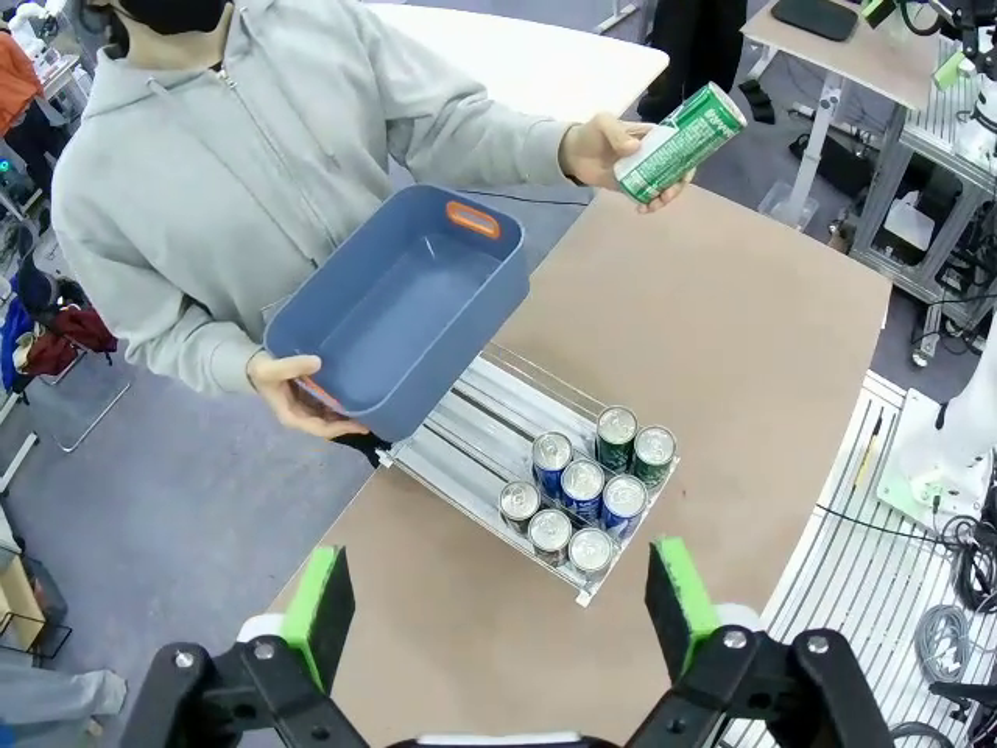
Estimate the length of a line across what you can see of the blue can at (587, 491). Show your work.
Real size ≈ 4.6 cm
Edge pixels: (563, 490), (602, 493)
Size in the image = √((602 − 563)² + (493 − 490)²) = 39 px
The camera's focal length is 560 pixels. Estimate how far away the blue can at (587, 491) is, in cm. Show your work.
Depth = focal length × real size / size in the image = 560 × 4.6 / 39 = 66.1 cm
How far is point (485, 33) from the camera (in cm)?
142.5
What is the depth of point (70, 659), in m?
1.553
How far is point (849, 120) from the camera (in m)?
2.306
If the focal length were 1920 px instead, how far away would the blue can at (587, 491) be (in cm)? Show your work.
Depth = focal length × real size / size in the image = 1920 × 4.6 / 39 = 226.5 cm
